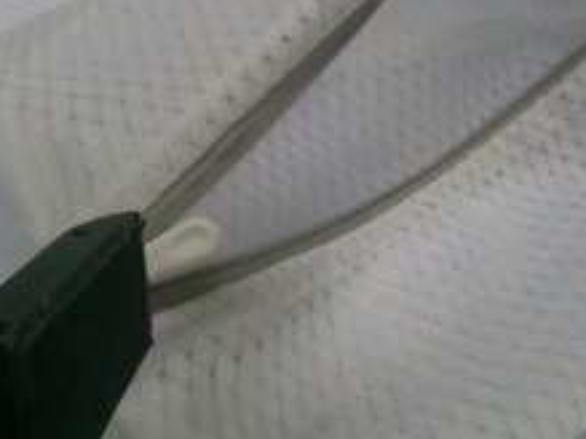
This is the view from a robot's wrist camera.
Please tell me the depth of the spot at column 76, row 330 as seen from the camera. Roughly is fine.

8cm

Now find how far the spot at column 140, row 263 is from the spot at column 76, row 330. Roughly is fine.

2cm

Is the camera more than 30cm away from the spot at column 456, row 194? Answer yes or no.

no

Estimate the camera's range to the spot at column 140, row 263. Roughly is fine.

10cm

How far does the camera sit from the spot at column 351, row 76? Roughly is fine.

22cm

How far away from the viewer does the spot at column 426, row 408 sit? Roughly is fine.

14cm

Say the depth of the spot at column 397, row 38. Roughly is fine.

24cm

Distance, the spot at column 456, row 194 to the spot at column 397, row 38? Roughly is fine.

9cm

